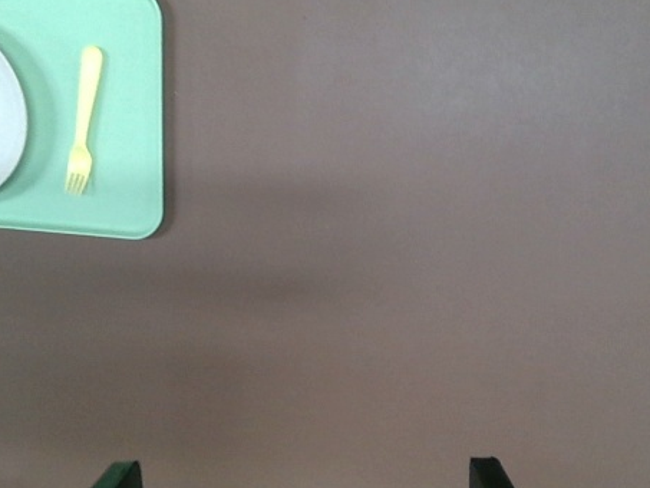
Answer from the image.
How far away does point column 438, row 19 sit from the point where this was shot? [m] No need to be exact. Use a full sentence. From where the picture was taken, point column 438, row 19 is about 0.56 m away.
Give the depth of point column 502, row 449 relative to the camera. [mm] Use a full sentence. Point column 502, row 449 is at a depth of 650 mm.
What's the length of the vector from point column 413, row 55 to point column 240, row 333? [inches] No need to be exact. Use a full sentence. In the real scene, point column 413, row 55 and point column 240, row 333 are separated by 14 in, point to point.
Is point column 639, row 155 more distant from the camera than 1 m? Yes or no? No
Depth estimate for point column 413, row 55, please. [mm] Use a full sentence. Point column 413, row 55 is at a depth of 566 mm.
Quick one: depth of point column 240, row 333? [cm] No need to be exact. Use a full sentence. Point column 240, row 333 is at a depth of 65 cm.
